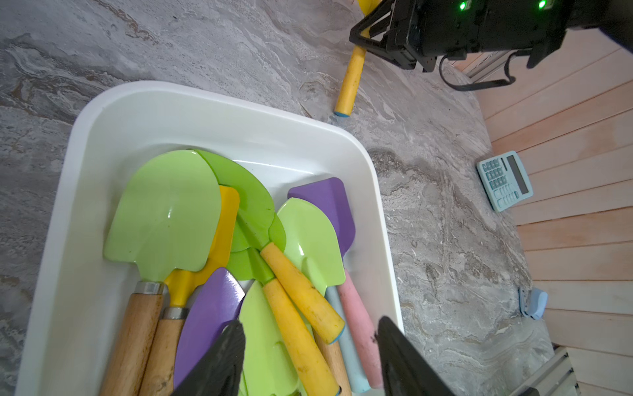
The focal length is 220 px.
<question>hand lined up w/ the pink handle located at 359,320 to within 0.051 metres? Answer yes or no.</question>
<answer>no</answer>
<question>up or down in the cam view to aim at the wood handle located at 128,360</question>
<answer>Down.</answer>
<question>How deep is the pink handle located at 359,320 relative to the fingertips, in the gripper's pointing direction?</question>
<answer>0.081 metres.</answer>
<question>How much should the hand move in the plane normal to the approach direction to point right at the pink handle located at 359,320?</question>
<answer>Right: 0.047 metres, down: 0.105 metres.</answer>
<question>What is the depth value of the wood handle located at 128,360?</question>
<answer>Approximately 0.148 metres.</answer>
